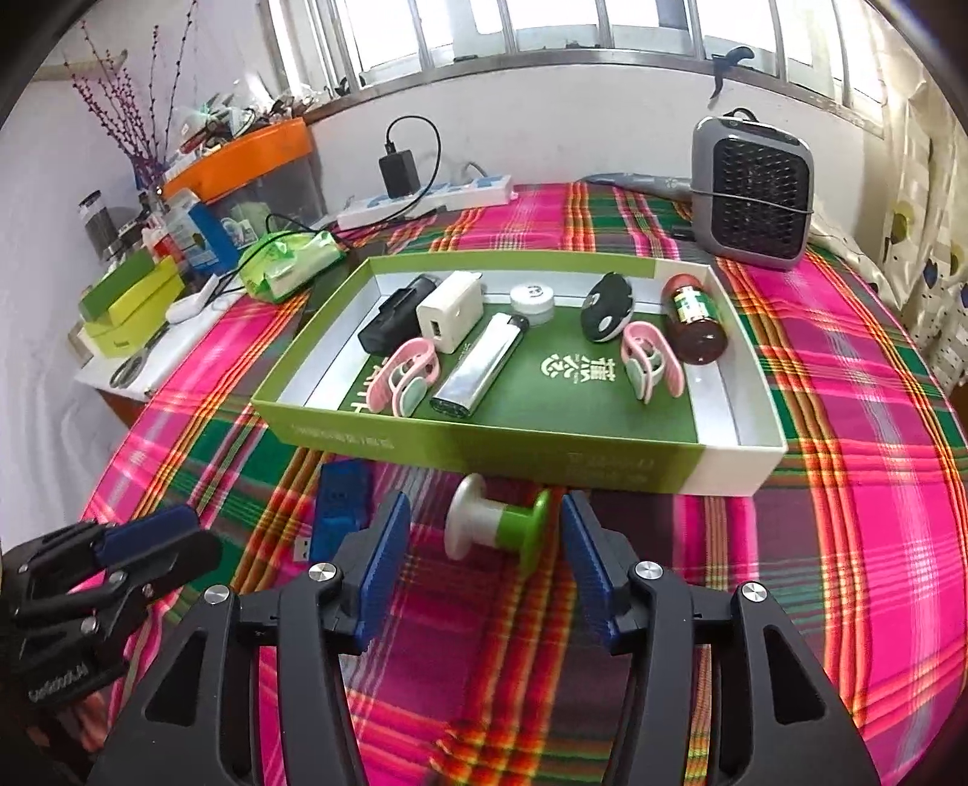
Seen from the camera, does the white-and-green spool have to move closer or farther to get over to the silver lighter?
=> farther
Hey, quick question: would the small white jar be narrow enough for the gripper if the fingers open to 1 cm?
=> no
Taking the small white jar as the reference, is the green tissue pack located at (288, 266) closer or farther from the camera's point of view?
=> farther
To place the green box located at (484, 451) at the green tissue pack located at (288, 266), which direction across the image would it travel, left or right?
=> left
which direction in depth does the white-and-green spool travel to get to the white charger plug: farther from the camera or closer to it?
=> farther
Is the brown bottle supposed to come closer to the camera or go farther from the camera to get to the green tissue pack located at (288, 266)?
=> farther
